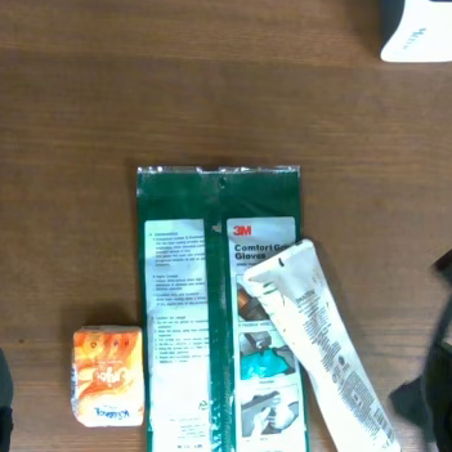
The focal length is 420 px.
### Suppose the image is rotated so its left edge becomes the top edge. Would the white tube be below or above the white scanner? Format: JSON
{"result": "above"}

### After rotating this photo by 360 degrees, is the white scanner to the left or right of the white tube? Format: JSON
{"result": "right"}

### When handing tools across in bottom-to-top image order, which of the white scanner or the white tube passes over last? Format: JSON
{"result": "the white scanner"}

